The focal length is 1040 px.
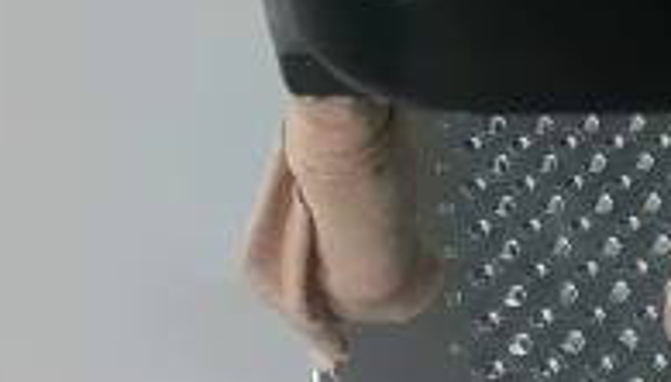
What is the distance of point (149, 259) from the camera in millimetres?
411

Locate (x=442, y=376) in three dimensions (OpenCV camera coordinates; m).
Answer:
(0.038, 0.067, 0.374)

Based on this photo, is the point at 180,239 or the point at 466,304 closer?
the point at 466,304

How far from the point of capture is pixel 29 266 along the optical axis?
0.41m

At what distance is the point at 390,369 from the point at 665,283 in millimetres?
112

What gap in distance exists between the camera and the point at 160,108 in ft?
1.48

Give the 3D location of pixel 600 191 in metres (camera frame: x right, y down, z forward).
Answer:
(0.107, 0.000, 0.415)

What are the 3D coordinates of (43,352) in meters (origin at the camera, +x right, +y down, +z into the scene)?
(-0.102, 0.058, 0.392)

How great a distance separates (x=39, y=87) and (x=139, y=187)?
0.07 m

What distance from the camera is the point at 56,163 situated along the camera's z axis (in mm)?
436

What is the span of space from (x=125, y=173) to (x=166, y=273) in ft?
0.16

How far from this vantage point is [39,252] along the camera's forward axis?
1.358 feet

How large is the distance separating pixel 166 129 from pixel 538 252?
6.33 inches

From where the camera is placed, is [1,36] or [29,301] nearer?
[29,301]

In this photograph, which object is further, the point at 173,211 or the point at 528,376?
the point at 173,211

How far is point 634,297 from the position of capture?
1.270 feet

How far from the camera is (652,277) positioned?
0.39 m

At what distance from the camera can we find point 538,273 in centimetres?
39.9

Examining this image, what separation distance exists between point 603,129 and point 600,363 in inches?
4.21

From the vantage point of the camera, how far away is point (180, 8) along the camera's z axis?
481 millimetres

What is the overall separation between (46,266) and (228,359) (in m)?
0.08

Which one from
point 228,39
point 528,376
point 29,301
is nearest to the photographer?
point 528,376

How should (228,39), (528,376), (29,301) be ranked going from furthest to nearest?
(228,39) → (29,301) → (528,376)
